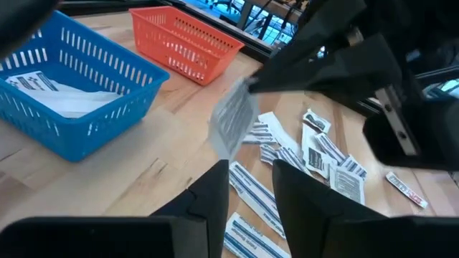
> Stretching a string straight from the camera to each, which of the blue-striped white packet at (254, 193) or the thin white packet at (318, 122) needs less string?
the blue-striped white packet
> To make 'the blue-striped white packet at (254, 193) is ___ the camera than the thin white packet at (318, 122)' true, which would you put in the blank, closer to or farther from?
closer to
> Which side of the image, right or left, is nearer to the blue tray at (80, 59)?
left
